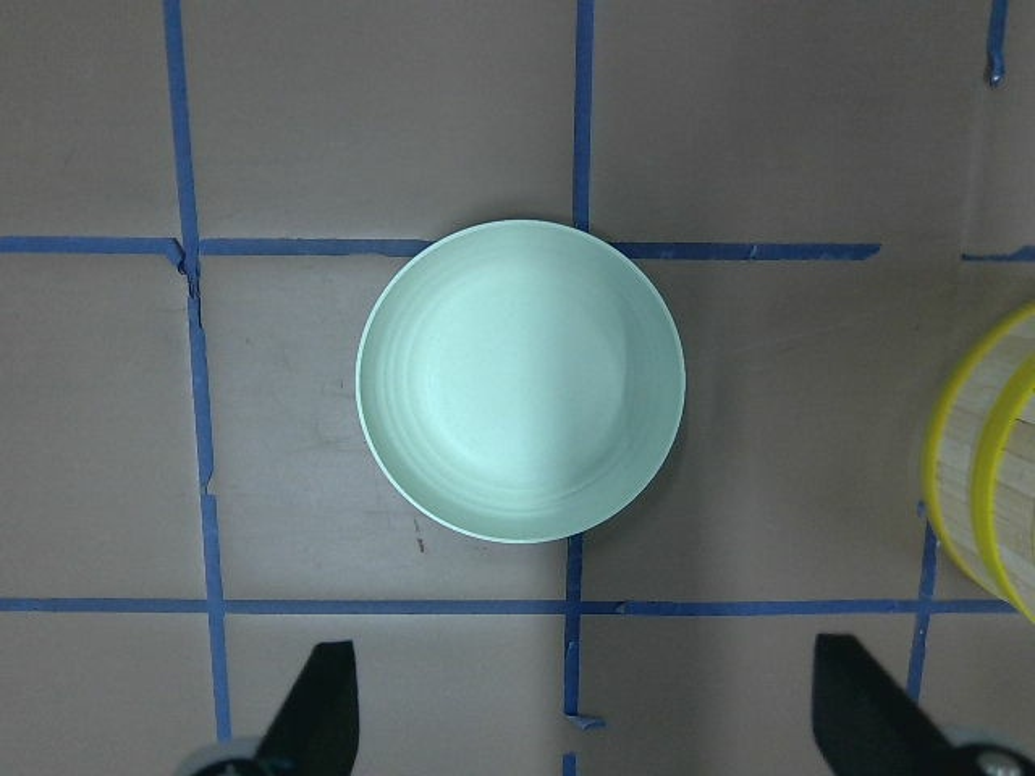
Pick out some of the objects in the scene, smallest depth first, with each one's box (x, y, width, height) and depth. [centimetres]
- yellow mesh basket: [923, 304, 112, 317], 43.7 cm
- light green plate: [356, 220, 330, 323], 47.7 cm

